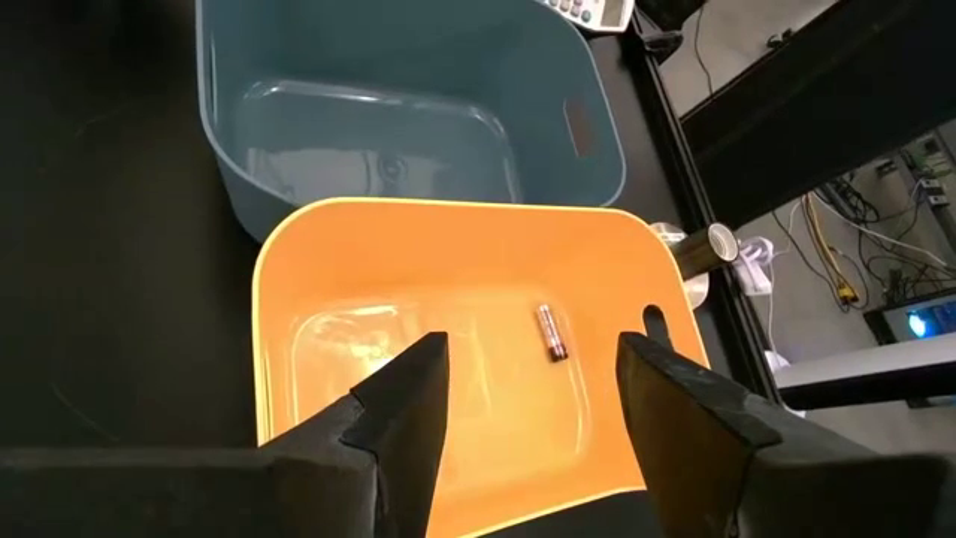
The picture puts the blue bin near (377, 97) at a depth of 16.9 inches.
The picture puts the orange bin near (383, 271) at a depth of 13.7 inches.
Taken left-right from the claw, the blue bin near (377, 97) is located 4.0 inches to the left.
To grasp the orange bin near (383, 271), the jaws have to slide left.
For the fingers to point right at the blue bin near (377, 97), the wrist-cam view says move up.
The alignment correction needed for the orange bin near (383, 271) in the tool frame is 3.2 inches to the left and 2.6 inches down.
